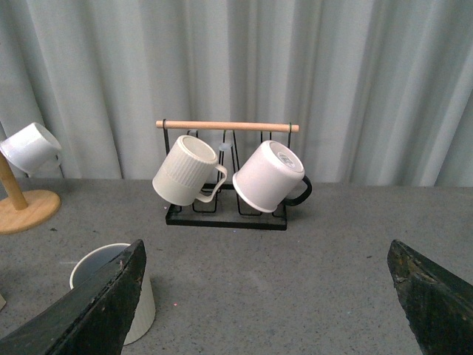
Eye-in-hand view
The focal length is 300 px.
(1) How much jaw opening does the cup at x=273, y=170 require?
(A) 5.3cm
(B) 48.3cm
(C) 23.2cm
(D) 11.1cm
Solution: D
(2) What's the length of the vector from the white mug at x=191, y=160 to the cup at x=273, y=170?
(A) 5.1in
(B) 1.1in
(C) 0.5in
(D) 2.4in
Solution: A
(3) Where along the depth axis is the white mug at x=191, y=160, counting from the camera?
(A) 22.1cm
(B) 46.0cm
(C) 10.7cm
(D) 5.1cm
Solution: B
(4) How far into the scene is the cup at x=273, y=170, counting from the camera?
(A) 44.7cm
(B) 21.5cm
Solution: A
